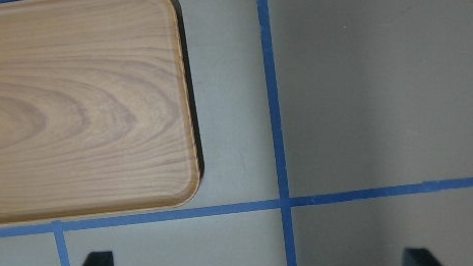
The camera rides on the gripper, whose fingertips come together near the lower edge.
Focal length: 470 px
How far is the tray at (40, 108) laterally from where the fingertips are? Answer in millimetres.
Left 192 mm
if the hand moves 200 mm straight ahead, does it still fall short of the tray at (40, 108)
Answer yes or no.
Yes
